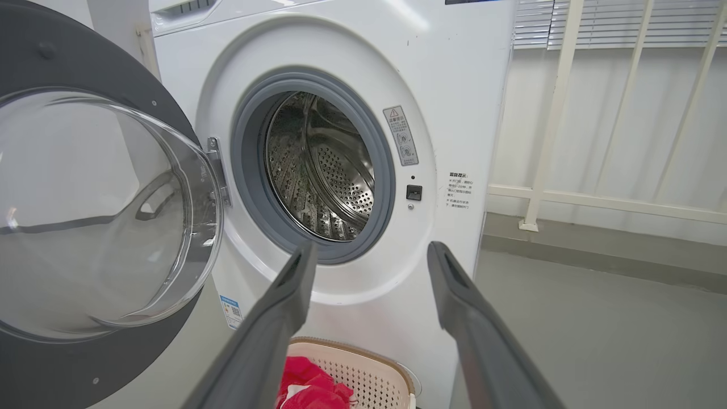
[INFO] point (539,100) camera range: 0.924 m.
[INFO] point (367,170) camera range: 0.703 m.
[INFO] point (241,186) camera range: 0.518 m.
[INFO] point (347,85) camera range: 0.365 m.
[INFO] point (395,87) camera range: 0.338 m.
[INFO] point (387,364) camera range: 0.474 m.
